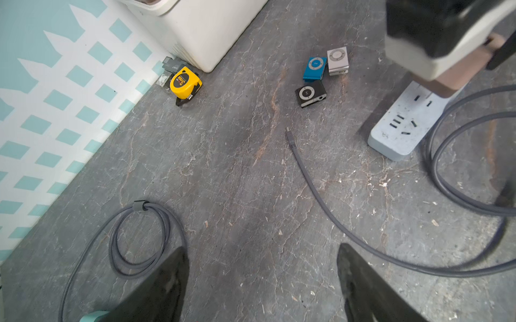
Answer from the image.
**How wide is the yellow tape measure, for grasping purposes? I need it in centimeters. Round it. Format: JSON**
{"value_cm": 5}

**Give me the depth of the grey power strip located at column 398, row 132. I need it in centimeters. Round it. Format: JSON**
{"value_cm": 20}

**In this picture, how far from the camera is the yellow tape measure? I need it in centimeters. Round it. Format: JSON**
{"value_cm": 35}

